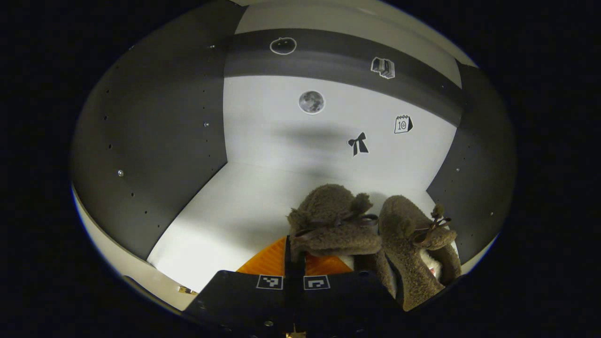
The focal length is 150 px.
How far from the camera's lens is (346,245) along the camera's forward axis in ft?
0.31

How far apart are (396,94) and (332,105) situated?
120 mm

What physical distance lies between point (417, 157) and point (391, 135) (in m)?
0.10

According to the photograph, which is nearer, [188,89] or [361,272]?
[361,272]

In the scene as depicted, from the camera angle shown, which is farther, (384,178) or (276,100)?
(384,178)

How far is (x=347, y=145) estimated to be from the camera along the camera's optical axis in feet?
0.88

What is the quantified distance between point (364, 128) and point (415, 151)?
0.14m

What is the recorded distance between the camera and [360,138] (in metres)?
0.26

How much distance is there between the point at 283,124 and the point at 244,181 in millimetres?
145

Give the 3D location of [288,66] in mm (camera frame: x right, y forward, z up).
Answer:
(-18, 181, 186)

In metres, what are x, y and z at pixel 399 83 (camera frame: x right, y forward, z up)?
(0.170, 0.170, 0.169)

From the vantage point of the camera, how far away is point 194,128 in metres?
0.18

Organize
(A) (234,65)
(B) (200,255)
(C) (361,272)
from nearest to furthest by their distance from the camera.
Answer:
(C) (361,272) < (B) (200,255) < (A) (234,65)

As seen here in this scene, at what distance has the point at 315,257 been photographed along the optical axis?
0.10m

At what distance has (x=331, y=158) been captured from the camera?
0.961 feet

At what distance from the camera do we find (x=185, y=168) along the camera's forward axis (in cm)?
18.1

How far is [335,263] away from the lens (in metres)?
0.09

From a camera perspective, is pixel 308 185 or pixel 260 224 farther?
pixel 308 185

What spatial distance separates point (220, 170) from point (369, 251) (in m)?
0.31

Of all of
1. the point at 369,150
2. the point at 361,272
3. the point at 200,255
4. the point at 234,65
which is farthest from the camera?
the point at 369,150

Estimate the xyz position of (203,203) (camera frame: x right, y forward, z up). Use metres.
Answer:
(-0.160, 0.207, -0.061)

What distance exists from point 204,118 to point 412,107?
36.4 centimetres

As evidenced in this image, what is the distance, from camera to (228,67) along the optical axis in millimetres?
179
